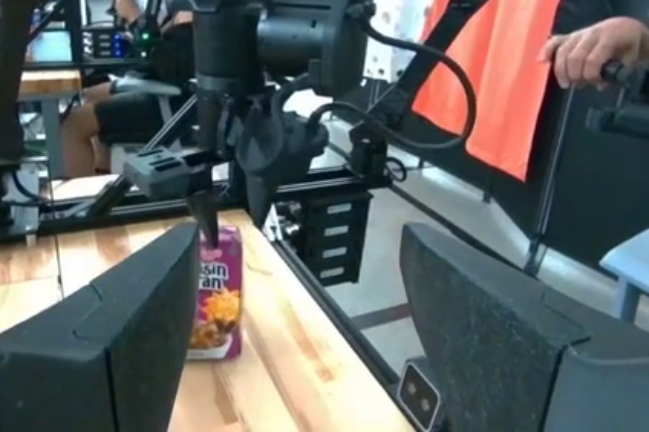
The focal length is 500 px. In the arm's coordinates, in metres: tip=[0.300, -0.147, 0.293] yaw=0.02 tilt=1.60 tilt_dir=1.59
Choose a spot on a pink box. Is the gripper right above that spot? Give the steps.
Pink box: at (218, 299)
Where the gripper would land: below the picture
Offset right in the picture ≈ -0.045 m
Offset up in the picture ≈ 0.299 m
Picture right, in the arm's axes = (cos(yaw), sin(yaw)) = (cos(0.02), sin(0.02)) = (1.000, 0.020)
Picture up, in the arm's axes = (-sin(yaw), cos(yaw)) = (-0.020, 1.000)
Move = offset right × picture right + offset up × picture up = -0.045 × (1.000, 0.020) + 0.299 × (-0.020, 1.000) = (-0.051, 0.298) m
Target = tip + move = (0.300, -0.147) + (-0.051, 0.298) = (0.249, 0.151) m
Distance to move = √((-0.051)² + 0.298²) = 0.302 m
Lined up (within 0.02 m)? 0.302 ≥ 0.02, so no
